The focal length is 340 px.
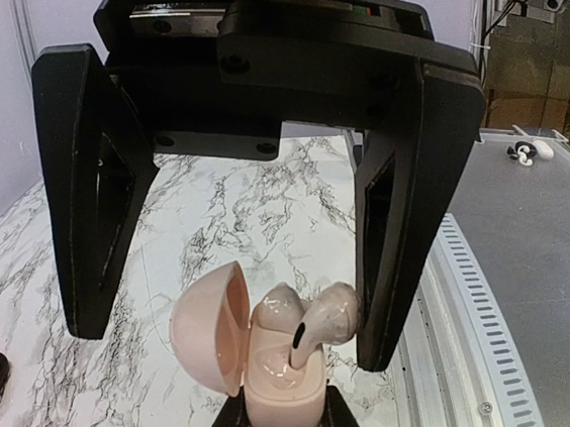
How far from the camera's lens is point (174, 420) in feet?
0.750

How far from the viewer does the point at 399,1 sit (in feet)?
0.278

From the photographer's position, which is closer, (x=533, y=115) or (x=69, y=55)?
(x=69, y=55)

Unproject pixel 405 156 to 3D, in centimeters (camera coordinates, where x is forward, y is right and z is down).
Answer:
(7.8, 2.9, -1.4)

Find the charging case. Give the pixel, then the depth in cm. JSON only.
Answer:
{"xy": [281, 404], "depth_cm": 6.6}

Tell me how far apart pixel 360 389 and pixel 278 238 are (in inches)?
8.37

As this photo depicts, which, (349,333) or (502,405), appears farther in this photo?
(502,405)

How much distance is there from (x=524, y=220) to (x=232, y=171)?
1.537 ft

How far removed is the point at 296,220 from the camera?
442mm

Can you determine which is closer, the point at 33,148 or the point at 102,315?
the point at 102,315

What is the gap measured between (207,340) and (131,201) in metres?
0.062

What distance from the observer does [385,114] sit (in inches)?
3.87

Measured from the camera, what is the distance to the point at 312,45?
0.244 feet

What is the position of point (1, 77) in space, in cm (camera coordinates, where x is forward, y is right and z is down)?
(54.9, -64.4, -31.8)

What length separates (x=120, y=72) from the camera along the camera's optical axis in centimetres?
9.2

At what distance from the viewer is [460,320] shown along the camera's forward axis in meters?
0.288

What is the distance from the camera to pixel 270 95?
0.106 m

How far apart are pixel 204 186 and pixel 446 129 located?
1.635 feet
